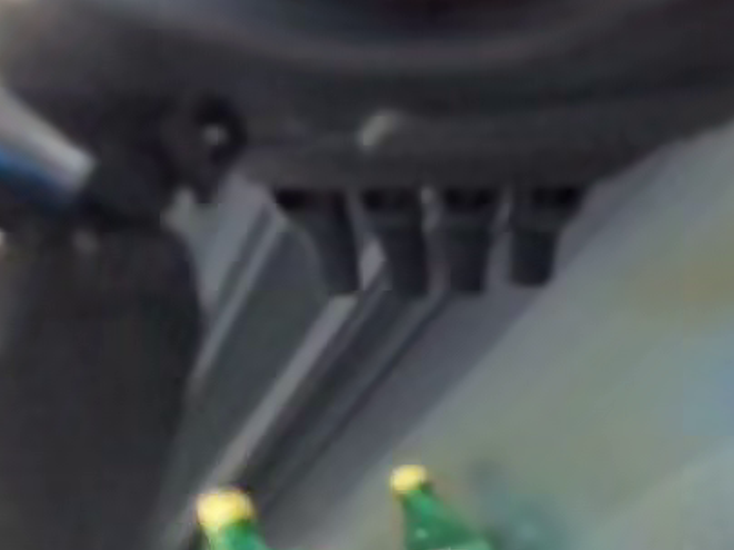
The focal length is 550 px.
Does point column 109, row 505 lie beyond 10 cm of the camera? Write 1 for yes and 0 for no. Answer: 0
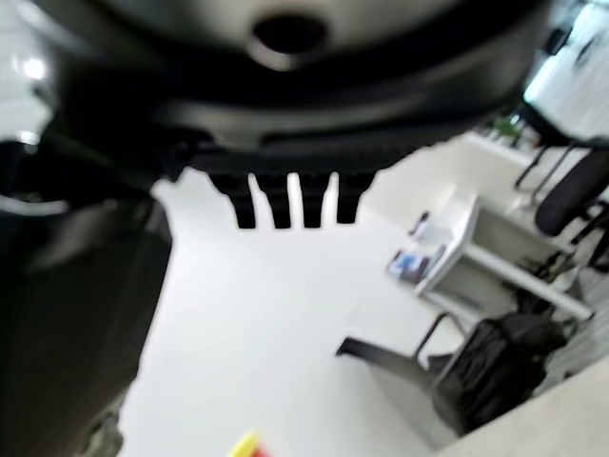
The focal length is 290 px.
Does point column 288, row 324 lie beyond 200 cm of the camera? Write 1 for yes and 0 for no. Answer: 0
